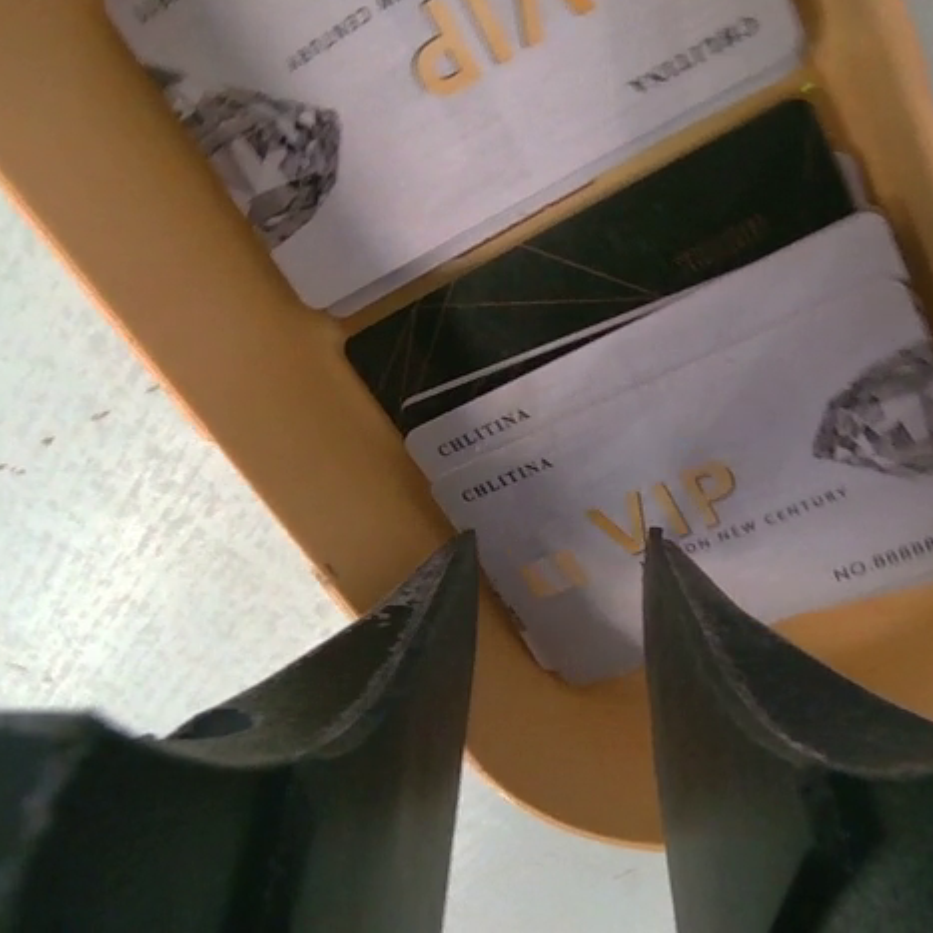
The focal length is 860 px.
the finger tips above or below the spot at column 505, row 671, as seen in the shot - Above
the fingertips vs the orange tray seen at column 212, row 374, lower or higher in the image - Lower
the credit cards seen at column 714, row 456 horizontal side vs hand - Right
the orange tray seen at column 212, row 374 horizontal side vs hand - Left
